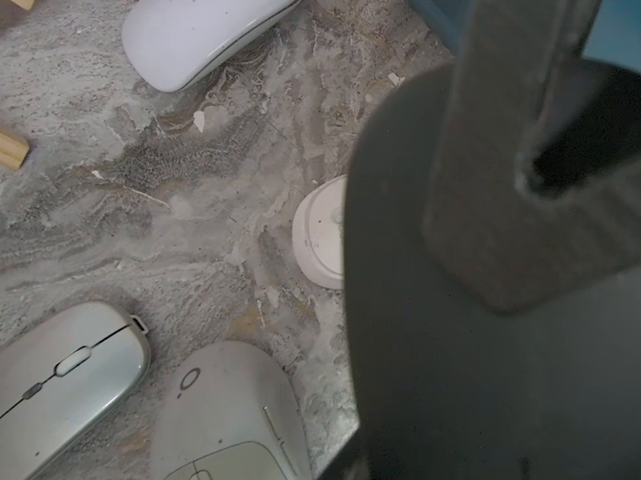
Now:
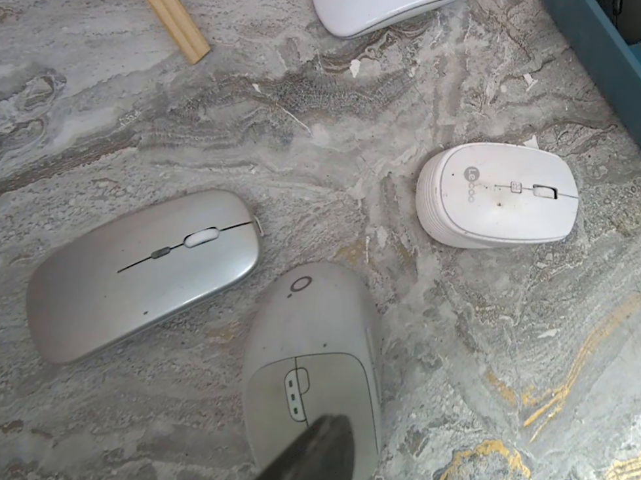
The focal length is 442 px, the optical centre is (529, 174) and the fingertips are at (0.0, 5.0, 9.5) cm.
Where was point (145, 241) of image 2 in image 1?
[14, 383]
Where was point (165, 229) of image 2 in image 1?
[33, 363]
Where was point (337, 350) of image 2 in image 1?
[233, 442]
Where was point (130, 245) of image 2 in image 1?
out of view
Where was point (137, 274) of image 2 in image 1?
[14, 419]
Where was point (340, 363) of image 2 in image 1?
[240, 453]
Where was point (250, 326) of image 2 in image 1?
[153, 432]
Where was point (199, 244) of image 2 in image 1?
[72, 369]
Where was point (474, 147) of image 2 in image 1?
[340, 182]
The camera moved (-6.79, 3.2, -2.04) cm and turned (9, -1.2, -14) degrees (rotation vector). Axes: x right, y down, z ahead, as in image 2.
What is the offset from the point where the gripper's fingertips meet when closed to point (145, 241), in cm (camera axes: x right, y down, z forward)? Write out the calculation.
Same point in image 1: (14, 383)
Lens distortion: small
Corrected for the turn = (14, 383) rotated by (-9, 1.2, 14) degrees = (-42, 326)
Shift in x = -42 - 145 = -187 px
Pixels from centre = -42 - 529 = -571 px
Depth = (focal length × move right - pixels from centre × move ahead) / shift = (442 × (-6.79) - (-571) × (-2.04)) / (-187) = (-3001.18 - 1164.84) / (-187) = -4166.02 / (-187) = 22.3 cm
Right of the camera ≈ -19.4 cm
Down from the camera ≈ 3.1 cm
Offset = (right, down, depth) - fingertips = (-19.4, 3.1, 22.3) - (0.0, 5.0, 9.5) = (-19.4, -1.9, 12.8) cm
Between the fingers? no
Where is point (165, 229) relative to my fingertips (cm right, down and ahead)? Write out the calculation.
Same point in image 1: (33, 363)
Lens distortion: small
Corrected for the turn = (33, 363) rotated by (-9, 1.2, 14) degrees = (-15, 310)
Shift in x = -15 - 165 = -180 px
Pixels from centre = -15 - 529 = -544 px
Depth = (focal length × move right - pixels from centre × move ahead) / shift = (442 × (-6.79) - (-544) × (-2.04)) / (-180) = (-3001.18 - 1109.76) / (-180) = -4110.94 / (-180) = 22.8 cm
Right of the camera ≈ -18.8 cm
Down from the camera ≈ 2.6 cm
Offset = (right, down, depth) - fingertips = (-18.8, 2.6, 22.8) - (0.0, 5.0, 9.5) = (-18.8, -2.4, 13.3) cm
Between the fingers? no
